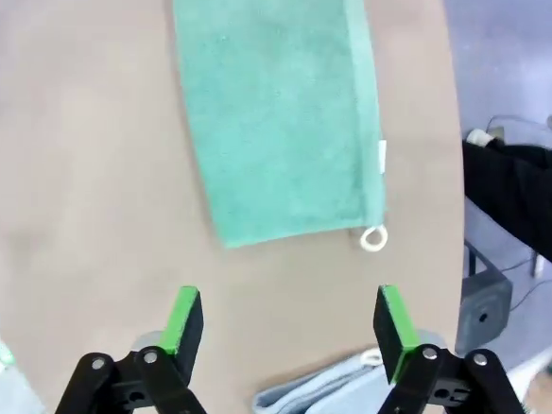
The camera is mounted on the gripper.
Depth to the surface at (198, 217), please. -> 31.5cm
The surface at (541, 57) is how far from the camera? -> 120.0cm
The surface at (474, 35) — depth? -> 115.3cm
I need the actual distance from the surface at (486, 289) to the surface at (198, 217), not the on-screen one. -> 103.3cm
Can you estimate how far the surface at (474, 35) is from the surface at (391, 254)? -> 133.2cm
